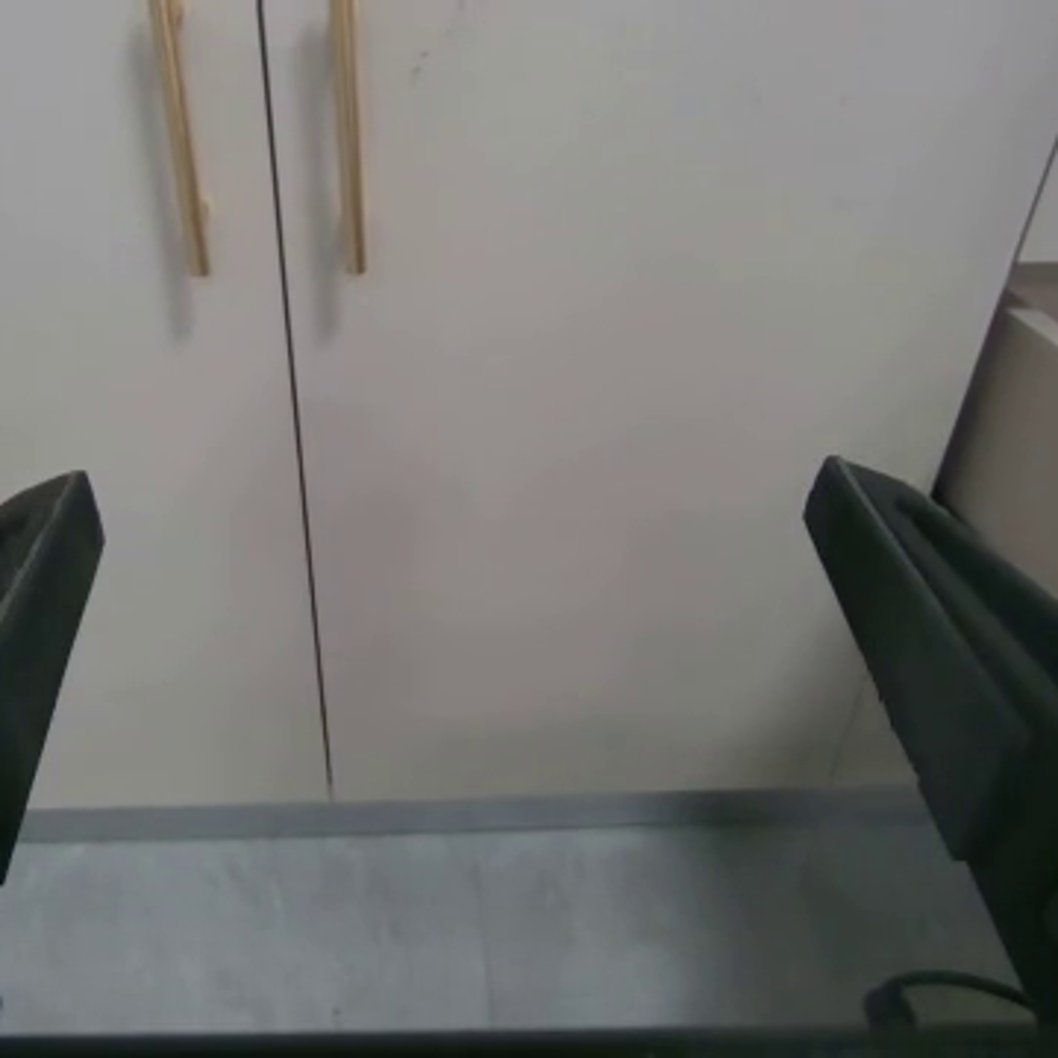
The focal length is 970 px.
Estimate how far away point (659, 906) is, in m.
0.854
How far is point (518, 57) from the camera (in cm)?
46.4
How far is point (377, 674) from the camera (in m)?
0.718
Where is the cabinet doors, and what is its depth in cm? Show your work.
Location: (630, 351)
Edge pixels: (301, 398), (959, 398)
Size in the image = 959 - 301 = 658 px
True size: about 39.9 cm
Distance = focal length * true size / size in the image = 970 * 39.9 / 658 = 58.8 cm
